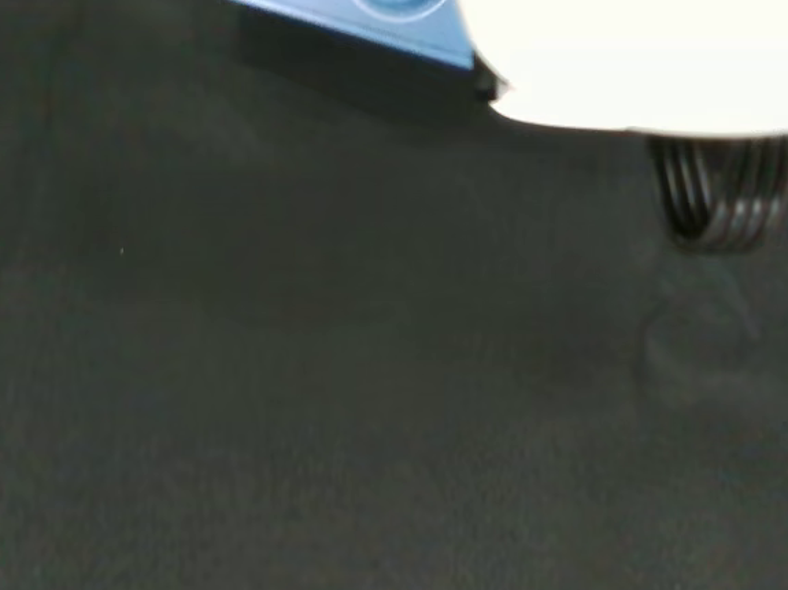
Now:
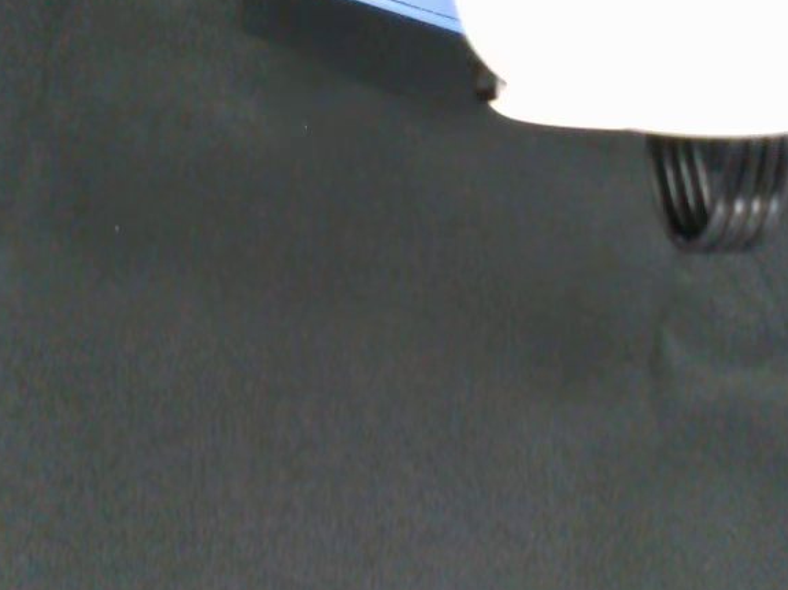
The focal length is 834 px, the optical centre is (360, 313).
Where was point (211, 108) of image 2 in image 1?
[210, 133]
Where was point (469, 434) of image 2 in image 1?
[465, 439]
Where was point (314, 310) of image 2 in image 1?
[314, 324]
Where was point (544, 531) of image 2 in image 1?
[538, 529]
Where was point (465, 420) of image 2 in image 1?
[461, 426]
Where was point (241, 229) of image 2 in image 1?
[242, 248]
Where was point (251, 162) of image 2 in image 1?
[250, 184]
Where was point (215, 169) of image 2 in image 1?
[216, 191]
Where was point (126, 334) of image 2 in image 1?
[133, 352]
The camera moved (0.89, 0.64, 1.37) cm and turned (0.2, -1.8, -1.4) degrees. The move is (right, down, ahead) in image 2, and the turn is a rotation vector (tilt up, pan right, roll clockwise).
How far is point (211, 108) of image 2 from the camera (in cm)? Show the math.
Same point in image 1: (210, 133)
Lens distortion: small
Without the rotation = (210, 133) rotated by (-0.2, 1.8, 1.4) degrees = (241, 134)
Disparity in x = 241 - 211 = 30 px
Pixels from centre = 241 - 360 = -119 px
Depth = (focal length * move right - pixels from centre * move ahead) / disparity = (834 * 0.89 - (-119) * 1.37) / 30 = (742.26 - (-163.03)) / 30 = 905.29 / 30 = 30.2 cm
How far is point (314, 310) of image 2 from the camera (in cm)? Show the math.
Same point in image 1: (314, 324)
Lens distortion: small
Without the rotation = (314, 324) rotated by (-0.2, 1.8, 1.4) degrees = (340, 326)
Disparity in x = 340 - 314 = 26 px
Pixels from centre = 340 - 360 = -20 px
Depth = (focal length * move right - pixels from centre * move ahead) / disparity = (834 * 0.89 - (-20) * 1.37) / 26 = (742.26 - (-27.4)) / 26 = 769.66 / 26 = 29.6 cm
